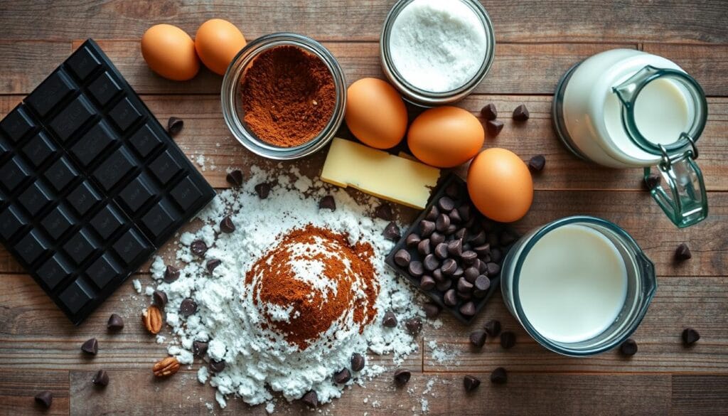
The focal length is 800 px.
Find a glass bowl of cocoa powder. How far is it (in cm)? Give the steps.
Pixel: (283, 95)
Edges: (261, 155), (305, 37)
Span in the image = √((305 − 261)² + (155 − 37)²) = 126 px
Actual span ≈ 9.6 cm
Depth = focal length × actual span / span in the image = 800 × 9.6 / 126 = 61.0 cm
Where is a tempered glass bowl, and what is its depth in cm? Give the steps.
Pixel: (632, 301)
Edges: (501, 275), (654, 294)
Span in the image = √((654 − 501)² + (294 − 275)²) = 154 px
Actual span ≈ 11.4 cm
Depth = focal length × actual span / span in the image = 800 × 11.4 / 154 = 59.2 cm
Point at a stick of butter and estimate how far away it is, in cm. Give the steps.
Pixel: (379, 173)
Edges: (327, 158), (431, 188)
Span in the image = √((431 − 327)² + (188 − 158)²) = 108 px
Actual span ≈ 8.5 cm
Depth = focal length × actual span / span in the image = 800 × 8.5 / 108 = 63.0 cm
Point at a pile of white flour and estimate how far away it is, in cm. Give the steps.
Pixel: (233, 300)
Edges: (154, 261), (416, 344)
Span in the image = √((416 − 154)² + (344 − 261)²) = 275 px
Actual span ≈ 21.8 cm
Depth = focal length × actual span / span in the image = 800 × 21.8 / 275 = 63.4 cm
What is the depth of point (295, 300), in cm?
58.5
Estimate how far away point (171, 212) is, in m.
0.634
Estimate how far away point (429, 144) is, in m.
0.601
